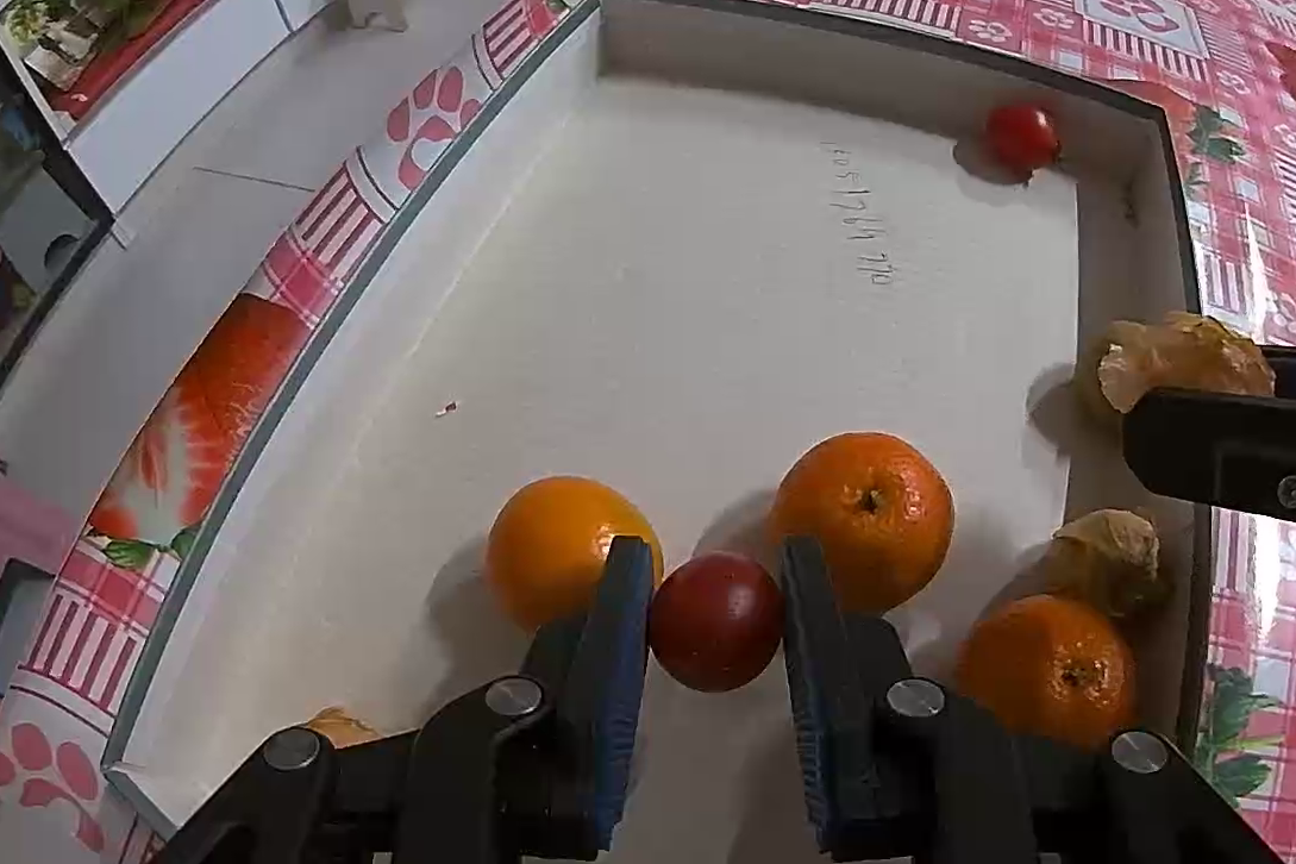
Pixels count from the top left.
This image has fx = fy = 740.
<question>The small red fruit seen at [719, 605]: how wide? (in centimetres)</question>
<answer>2cm.</answer>
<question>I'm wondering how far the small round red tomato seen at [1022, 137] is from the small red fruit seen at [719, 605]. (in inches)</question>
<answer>7in.</answer>
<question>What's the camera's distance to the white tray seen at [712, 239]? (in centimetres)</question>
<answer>22cm.</answer>
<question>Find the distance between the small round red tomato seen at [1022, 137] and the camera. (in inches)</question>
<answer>9in.</answer>
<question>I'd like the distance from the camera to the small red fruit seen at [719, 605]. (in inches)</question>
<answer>4in.</answer>
